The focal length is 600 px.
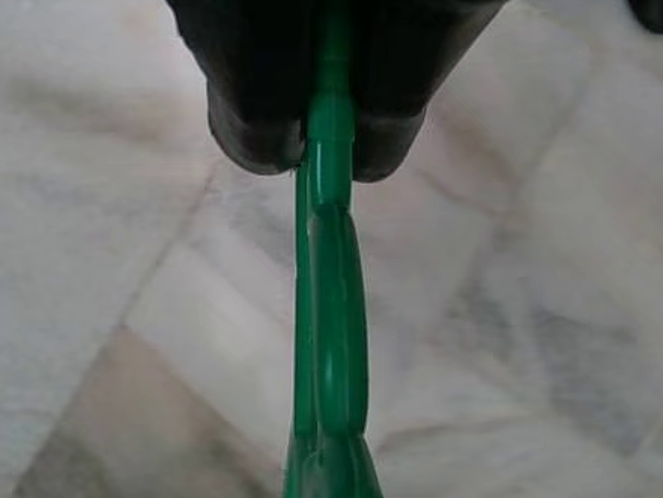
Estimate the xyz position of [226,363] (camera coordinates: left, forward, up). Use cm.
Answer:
(10.8, 61.3, -11.6)

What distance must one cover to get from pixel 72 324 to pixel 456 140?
430mm

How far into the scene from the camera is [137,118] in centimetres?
57.8

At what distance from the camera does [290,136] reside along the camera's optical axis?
7.7 cm

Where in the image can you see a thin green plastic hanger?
[328,339]

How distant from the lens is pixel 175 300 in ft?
1.977

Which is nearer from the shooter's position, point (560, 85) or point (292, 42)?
point (292, 42)

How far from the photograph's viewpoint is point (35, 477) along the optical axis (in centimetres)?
62.5

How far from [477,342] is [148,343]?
0.336m

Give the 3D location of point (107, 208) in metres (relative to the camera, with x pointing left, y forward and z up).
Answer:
(0.225, 0.589, 0.041)

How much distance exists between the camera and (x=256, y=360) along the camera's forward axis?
614 millimetres

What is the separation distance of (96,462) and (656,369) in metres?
0.588

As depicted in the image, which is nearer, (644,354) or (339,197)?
(339,197)

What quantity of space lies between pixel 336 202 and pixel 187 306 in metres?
0.559

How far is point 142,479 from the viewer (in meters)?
0.628

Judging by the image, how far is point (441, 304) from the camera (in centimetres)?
61.6

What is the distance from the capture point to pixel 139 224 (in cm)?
59.2

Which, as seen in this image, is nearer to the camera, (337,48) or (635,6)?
(337,48)
